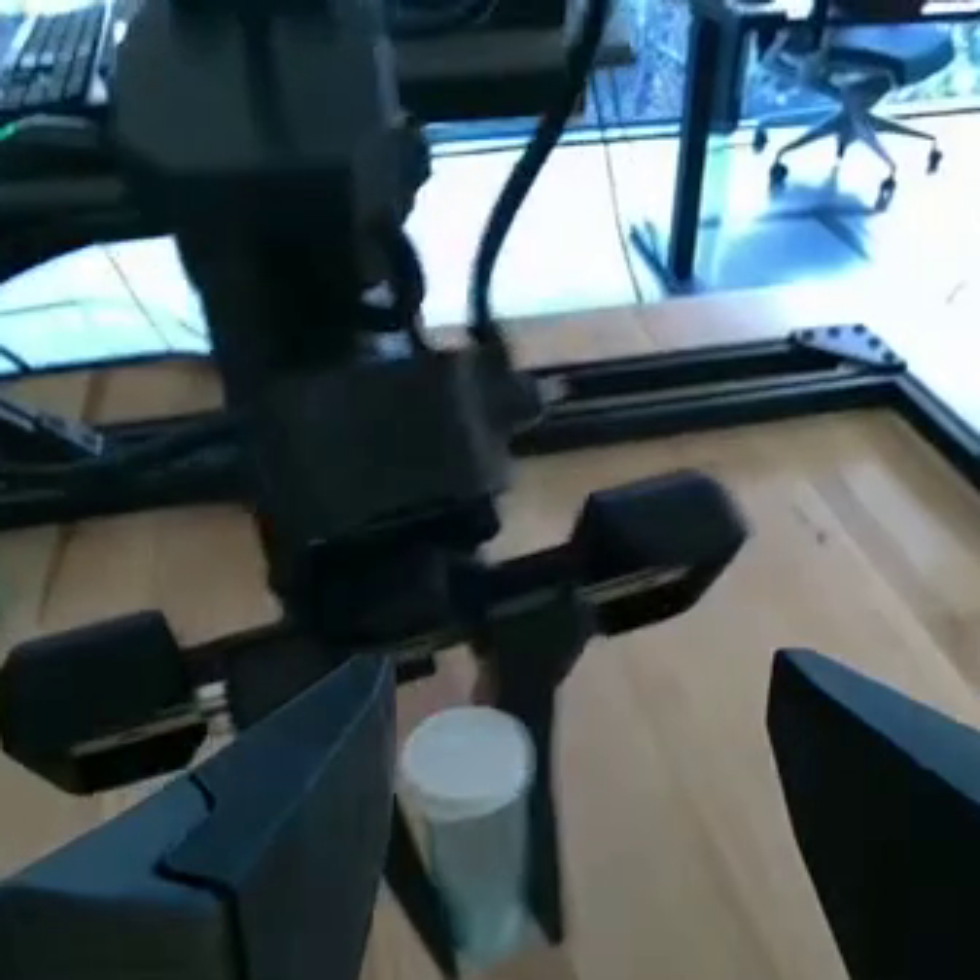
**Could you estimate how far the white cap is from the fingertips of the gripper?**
About 3.9 inches from the white cap.

